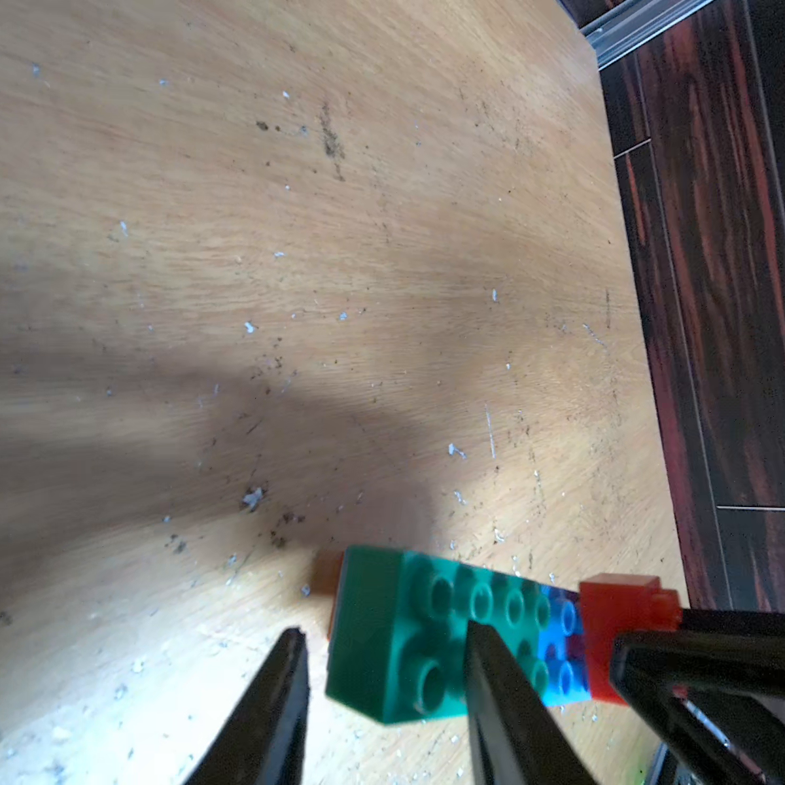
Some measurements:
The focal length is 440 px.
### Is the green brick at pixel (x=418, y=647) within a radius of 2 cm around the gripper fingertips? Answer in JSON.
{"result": true}

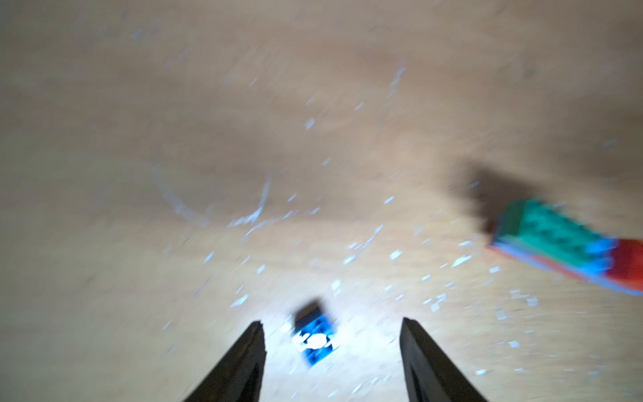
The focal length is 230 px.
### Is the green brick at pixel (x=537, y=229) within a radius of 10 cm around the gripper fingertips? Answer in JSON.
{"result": false}

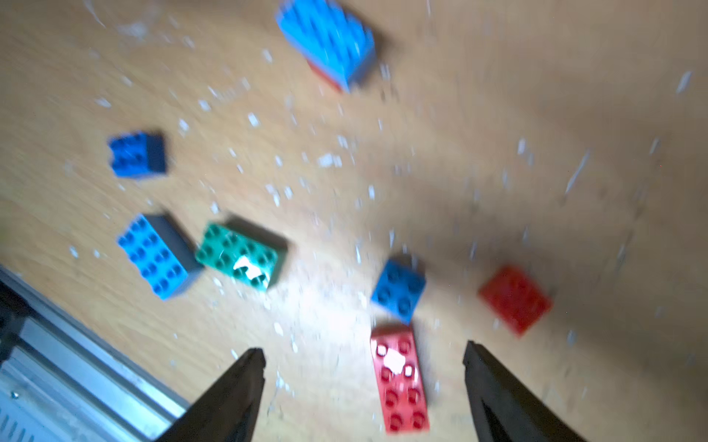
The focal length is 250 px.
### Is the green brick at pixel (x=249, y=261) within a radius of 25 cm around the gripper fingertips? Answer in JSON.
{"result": true}

